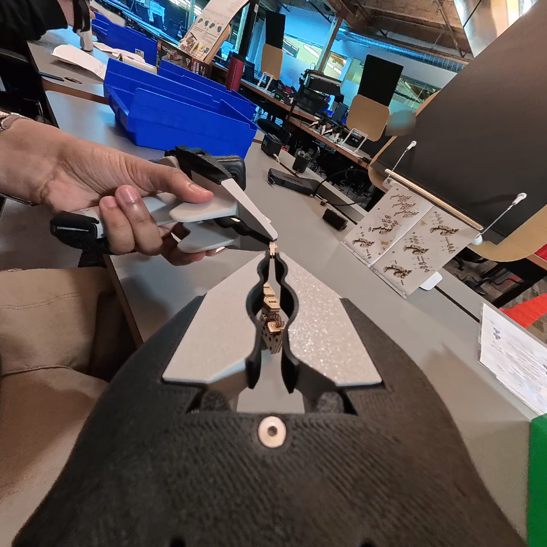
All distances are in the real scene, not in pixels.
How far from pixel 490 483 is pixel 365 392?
30.7 cm

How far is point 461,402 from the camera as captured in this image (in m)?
0.29

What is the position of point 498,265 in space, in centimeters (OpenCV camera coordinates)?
(283.6, -9.5, 289.8)

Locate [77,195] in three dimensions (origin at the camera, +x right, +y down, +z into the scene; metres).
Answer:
(-0.155, -0.061, 0.181)

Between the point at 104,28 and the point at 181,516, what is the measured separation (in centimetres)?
179.7

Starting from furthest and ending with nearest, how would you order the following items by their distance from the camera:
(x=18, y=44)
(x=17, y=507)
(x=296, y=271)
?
(x=18, y=44), (x=17, y=507), (x=296, y=271)

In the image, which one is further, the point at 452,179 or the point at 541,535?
the point at 452,179

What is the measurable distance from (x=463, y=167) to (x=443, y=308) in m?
0.27

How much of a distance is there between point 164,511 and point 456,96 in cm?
69.6

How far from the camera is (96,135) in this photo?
0.44 metres

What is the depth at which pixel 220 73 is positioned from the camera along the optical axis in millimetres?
2507

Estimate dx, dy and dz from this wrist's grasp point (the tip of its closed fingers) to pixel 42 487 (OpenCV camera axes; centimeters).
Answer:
(-16.2, 16.5, 0.8)

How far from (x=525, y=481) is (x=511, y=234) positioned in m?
0.35

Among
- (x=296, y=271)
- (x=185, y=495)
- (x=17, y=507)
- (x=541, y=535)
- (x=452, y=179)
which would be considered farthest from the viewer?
(x=452, y=179)

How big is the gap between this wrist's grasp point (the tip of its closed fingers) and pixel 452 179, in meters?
0.47

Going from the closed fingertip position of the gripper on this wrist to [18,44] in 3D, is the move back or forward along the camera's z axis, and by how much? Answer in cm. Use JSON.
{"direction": "forward", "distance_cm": 50.2}

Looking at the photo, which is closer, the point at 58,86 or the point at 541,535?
the point at 541,535

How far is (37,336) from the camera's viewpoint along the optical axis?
0.23 m

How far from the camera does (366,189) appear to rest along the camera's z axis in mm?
2030

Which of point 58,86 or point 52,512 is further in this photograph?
point 58,86

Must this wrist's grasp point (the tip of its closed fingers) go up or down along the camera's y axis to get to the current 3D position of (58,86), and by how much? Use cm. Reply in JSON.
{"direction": "up", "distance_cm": 41.7}

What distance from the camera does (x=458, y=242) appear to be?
1.338 ft

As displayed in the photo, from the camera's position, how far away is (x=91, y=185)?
18.2cm

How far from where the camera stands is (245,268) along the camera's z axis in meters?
0.11

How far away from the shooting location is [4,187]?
6.79 inches

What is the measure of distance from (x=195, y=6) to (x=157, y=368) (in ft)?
24.73

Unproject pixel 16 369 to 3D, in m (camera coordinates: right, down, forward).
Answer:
(-0.228, 0.085, 0.204)
